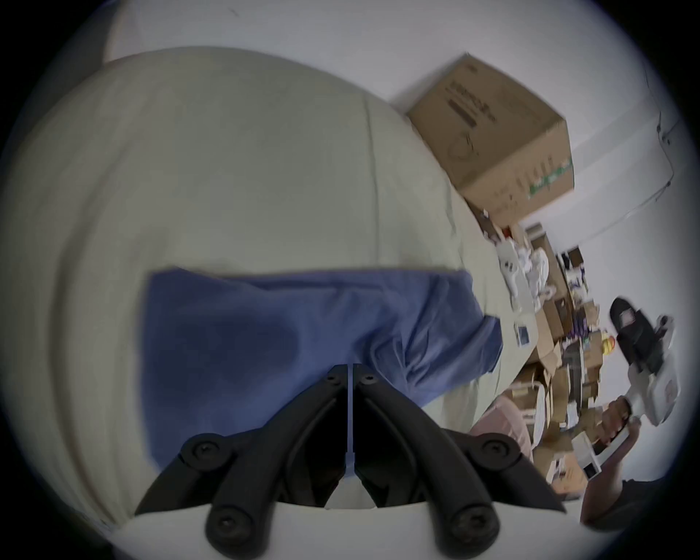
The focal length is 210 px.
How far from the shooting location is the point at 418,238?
0.319 metres

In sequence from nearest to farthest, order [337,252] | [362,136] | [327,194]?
[337,252] → [327,194] → [362,136]

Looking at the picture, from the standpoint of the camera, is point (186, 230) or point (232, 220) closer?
point (186, 230)

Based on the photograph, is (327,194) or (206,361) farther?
(327,194)

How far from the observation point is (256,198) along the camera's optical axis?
0.188 meters

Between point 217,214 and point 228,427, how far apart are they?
17.6 centimetres

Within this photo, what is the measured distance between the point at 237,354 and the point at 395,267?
0.668ft

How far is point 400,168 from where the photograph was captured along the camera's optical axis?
1.308 ft

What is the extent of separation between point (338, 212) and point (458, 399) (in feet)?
1.026

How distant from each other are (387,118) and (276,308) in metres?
0.719

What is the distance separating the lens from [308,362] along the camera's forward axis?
15.6 cm

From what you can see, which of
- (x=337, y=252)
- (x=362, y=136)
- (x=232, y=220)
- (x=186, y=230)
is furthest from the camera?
(x=362, y=136)

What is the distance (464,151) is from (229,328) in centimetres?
83.1

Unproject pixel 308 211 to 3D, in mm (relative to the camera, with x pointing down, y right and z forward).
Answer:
(-76, -46, 217)

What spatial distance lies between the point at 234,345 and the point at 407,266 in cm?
22.5

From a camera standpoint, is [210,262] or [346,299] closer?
[210,262]

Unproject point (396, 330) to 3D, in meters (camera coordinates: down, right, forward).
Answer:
(0.052, 0.048, 0.209)

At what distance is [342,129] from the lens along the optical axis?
0.344 metres

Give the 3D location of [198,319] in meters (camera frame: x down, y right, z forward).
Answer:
(0.027, -0.108, 0.120)

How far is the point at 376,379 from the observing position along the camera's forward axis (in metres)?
0.084

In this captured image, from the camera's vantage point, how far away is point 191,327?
0.116 meters

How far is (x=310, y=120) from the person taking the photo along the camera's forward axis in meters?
0.300

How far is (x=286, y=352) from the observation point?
14.7cm
